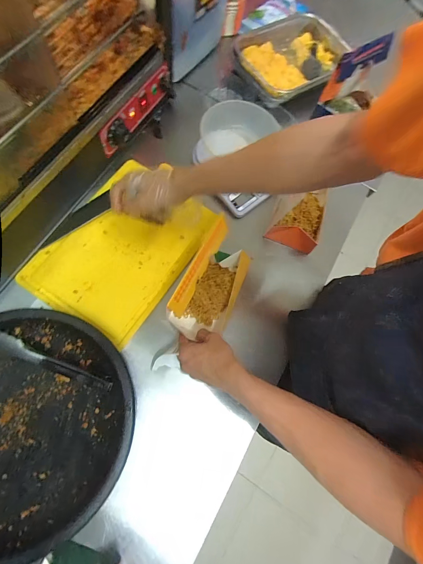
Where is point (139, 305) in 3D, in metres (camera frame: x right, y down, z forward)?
(-0.139, 0.045, 0.534)

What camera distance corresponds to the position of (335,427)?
0.310m

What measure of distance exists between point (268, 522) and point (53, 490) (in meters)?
1.322

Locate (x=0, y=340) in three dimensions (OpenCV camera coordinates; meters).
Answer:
(-0.347, 0.097, 0.456)

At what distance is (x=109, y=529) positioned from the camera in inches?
17.48

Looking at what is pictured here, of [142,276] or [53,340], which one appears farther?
[142,276]

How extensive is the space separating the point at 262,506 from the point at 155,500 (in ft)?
3.755

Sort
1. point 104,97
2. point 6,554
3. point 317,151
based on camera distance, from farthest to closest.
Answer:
point 104,97
point 6,554
point 317,151

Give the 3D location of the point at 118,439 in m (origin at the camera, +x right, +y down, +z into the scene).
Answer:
(-0.147, 0.250, 0.440)

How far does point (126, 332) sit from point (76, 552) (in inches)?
12.84

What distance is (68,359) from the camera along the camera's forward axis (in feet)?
1.573

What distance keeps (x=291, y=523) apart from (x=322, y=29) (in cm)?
194.1

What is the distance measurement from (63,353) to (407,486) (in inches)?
19.41

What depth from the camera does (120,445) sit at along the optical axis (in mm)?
434

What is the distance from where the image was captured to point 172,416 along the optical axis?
621mm

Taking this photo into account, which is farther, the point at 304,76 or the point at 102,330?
the point at 304,76

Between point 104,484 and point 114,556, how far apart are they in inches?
4.78

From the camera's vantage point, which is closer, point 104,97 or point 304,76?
point 104,97

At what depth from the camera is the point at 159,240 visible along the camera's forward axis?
568mm

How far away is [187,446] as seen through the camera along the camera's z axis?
0.589m

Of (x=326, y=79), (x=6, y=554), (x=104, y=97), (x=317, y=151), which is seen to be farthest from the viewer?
(x=326, y=79)

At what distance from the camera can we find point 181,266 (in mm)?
566

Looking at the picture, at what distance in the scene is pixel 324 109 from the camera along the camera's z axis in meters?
0.675
